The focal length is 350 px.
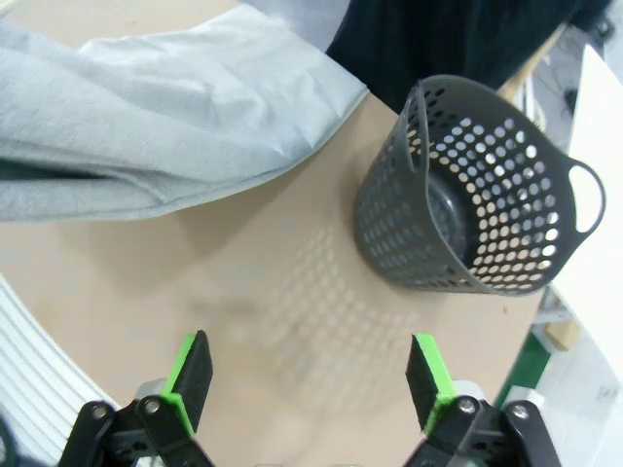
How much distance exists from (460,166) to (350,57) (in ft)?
0.858

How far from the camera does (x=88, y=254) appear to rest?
15.23 inches

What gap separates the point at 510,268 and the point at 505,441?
38.5 centimetres

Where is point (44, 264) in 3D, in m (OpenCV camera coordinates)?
(-0.349, 0.027, 0.367)

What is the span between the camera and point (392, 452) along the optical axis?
431mm

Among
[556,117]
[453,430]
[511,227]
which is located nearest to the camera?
[453,430]

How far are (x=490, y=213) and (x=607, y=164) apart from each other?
715mm

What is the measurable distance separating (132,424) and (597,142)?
46.66 inches

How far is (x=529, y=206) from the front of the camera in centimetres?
40.4

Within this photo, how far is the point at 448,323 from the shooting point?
1.617 feet

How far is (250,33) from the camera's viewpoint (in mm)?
518

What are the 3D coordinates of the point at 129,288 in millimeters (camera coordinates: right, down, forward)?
(-224, 55, 393)

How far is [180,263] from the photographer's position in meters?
0.417

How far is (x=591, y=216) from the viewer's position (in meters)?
0.681

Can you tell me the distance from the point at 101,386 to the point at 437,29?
0.656m

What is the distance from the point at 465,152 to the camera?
0.450m

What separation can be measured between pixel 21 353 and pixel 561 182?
850 mm

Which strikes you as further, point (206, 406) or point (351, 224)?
point (351, 224)

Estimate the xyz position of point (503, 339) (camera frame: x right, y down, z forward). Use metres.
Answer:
(0.321, 0.160, 0.516)

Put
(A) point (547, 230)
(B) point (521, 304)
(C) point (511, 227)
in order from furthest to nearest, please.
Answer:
(B) point (521, 304) > (C) point (511, 227) > (A) point (547, 230)

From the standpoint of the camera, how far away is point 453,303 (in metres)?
0.502

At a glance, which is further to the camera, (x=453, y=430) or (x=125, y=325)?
(x=125, y=325)

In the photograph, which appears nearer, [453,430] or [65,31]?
[453,430]
